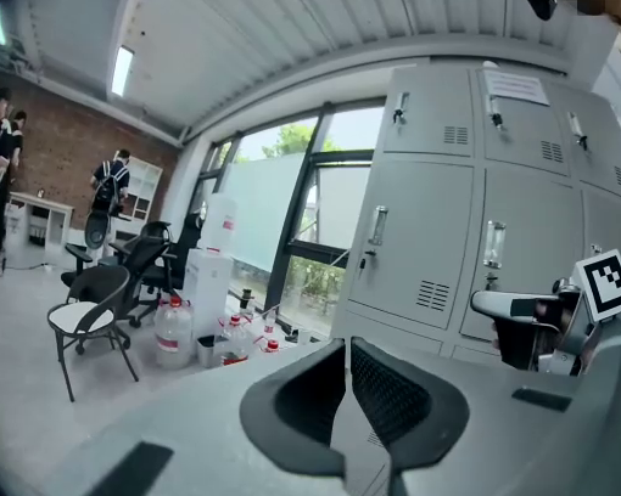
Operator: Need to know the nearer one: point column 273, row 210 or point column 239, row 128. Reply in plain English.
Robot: That would be point column 273, row 210.
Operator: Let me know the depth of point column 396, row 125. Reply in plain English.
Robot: Close to 47.3 centimeters.
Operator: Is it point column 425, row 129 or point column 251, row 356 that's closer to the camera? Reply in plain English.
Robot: Point column 425, row 129 is nearer the lens.
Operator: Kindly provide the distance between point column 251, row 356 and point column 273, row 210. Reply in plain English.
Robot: Best guess: 134.3 centimeters.
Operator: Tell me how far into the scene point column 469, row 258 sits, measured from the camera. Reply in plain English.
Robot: Approximately 32.2 centimeters.
